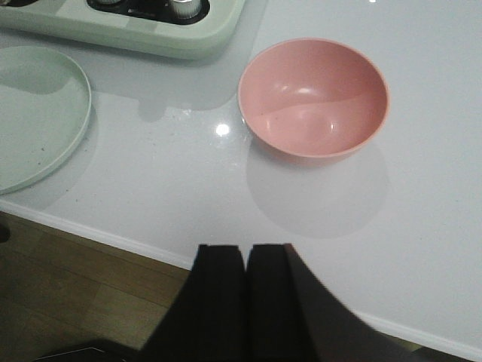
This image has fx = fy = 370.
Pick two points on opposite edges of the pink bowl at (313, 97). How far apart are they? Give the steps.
Physical span ~ 13.1 cm
Edges: (238, 98), (388, 98)
Span in pixels = 388 - 238 = 150 px
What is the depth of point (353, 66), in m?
0.35
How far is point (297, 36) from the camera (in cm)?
44.8
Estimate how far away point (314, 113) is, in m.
0.38
